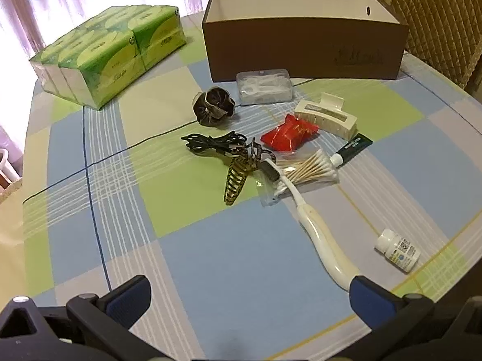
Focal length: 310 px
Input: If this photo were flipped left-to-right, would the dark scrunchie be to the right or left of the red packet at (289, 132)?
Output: right
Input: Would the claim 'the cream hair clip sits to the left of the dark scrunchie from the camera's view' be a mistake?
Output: yes
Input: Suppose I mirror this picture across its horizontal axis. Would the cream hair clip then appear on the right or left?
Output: right
